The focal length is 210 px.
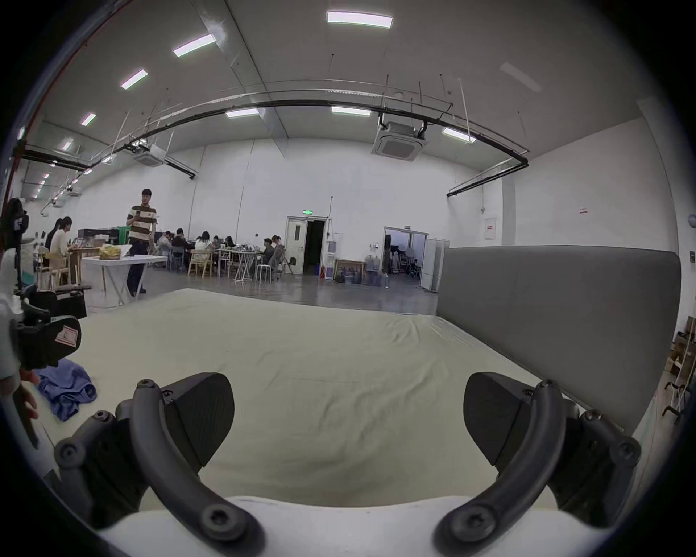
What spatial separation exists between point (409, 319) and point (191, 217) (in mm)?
9302

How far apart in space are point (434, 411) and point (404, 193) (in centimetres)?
797.3

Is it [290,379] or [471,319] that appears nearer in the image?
[290,379]

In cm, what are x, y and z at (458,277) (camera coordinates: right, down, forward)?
(71.3, -0.8, 120.9)

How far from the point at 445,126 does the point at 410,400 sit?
4601 millimetres

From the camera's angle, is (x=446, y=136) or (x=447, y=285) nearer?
(x=447, y=285)

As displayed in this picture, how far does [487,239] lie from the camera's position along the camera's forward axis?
23.272ft

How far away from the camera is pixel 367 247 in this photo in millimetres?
7411

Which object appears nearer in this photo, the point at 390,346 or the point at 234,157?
the point at 390,346

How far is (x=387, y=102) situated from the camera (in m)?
4.132

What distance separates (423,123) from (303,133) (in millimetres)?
5284

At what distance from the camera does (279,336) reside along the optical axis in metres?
0.811

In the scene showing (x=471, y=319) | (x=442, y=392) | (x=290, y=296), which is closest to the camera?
(x=442, y=392)

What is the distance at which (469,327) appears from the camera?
3.399 ft

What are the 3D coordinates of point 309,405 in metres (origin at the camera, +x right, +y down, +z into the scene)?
(-0.093, 0.303, 0.430)

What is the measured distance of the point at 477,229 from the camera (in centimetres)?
751.0

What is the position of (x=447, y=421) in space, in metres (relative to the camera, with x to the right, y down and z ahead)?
(0.242, 0.347, 0.387)

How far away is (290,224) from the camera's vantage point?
7.195 meters

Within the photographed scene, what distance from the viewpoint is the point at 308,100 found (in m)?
2.857

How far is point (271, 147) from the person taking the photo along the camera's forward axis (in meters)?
6.728

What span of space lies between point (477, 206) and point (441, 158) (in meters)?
2.545

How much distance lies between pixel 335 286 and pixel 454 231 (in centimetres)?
532.7

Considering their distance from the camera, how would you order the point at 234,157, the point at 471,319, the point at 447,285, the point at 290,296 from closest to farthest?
the point at 471,319
the point at 447,285
the point at 290,296
the point at 234,157
